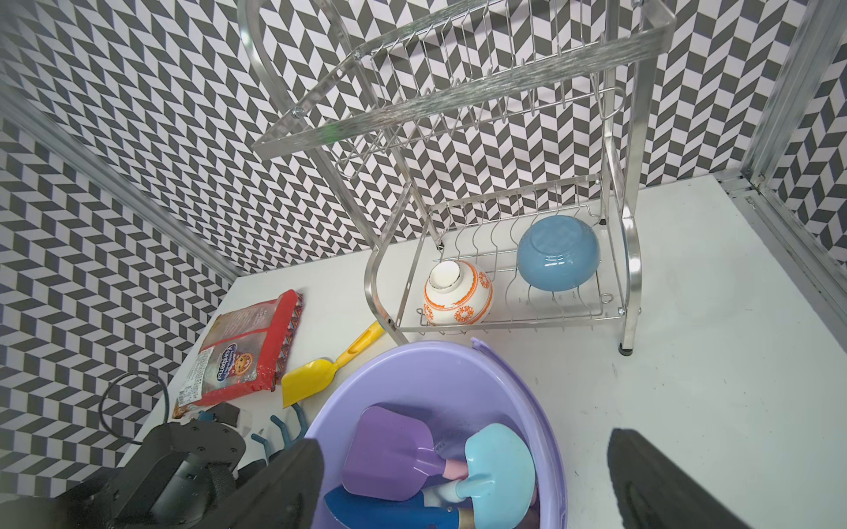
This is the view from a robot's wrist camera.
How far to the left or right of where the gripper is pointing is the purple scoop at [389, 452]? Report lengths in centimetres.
left: 5.9 cm
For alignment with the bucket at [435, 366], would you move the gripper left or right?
left
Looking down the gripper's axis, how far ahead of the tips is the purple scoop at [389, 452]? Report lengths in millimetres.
126 mm
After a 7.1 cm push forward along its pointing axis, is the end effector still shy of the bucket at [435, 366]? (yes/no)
yes
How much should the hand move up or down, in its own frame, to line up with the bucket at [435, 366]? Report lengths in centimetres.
down: 11.5 cm
